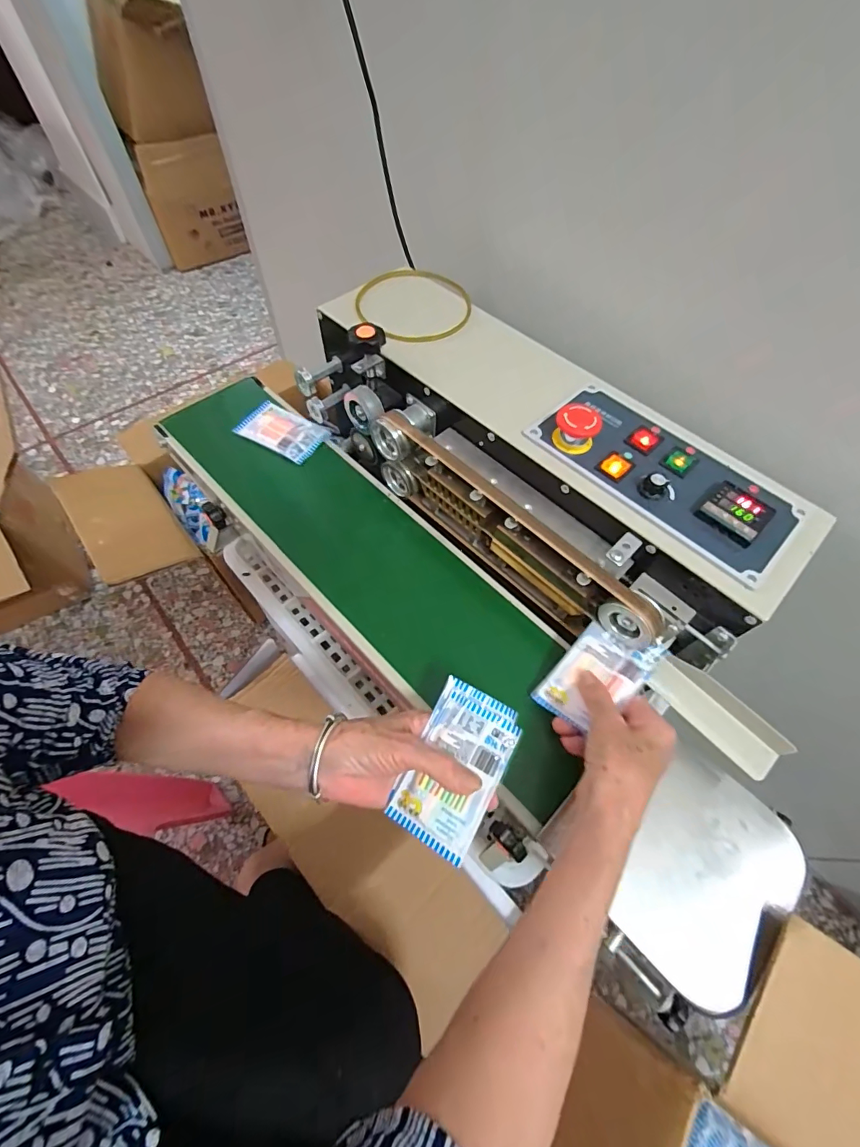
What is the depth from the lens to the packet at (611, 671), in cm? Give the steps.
Edge pixels: (660, 642), (583, 733)
Actual span across the view ≈ 10.4 cm
Span in the image = sqrt((660 - 583)^2 + (733 - 642)^2) = 119 px
Focal length ≈ 450 px
Distance = focal length * actual span / span in the image = 450 * 10.4 / 119 = 39.3 cm
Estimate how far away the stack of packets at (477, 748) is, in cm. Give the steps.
Edge pixels: (493, 697), (422, 843)
Actual span across the view ≈ 12.3 cm
Span in the image = sqrt((493 - 422)^2 + (843 - 697)^2) = 162 px
Distance = focal length * actual span / span in the image = 450 * 12.3 / 162 = 34.2 cm
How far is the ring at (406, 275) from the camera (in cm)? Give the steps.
Edge pixels: (355, 295), (470, 319)
Actual span across the view ≈ 13.6 cm
Span in the image = sqrt((470 - 355)^2 + (319 - 295)^2) = 117 px
Distance = focal length * actual span / span in the image = 450 * 13.6 / 117 = 52.3 cm
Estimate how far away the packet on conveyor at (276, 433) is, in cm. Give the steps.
Edge pixels: (233, 431), (330, 437)
Actual span across the view ≈ 12.4 cm
Span in the image = sqrt((330 - 233)^2 + (437 - 431)^2) = 97 px
Distance = focal length * actual span / span in the image = 450 * 12.4 / 97 = 57.5 cm
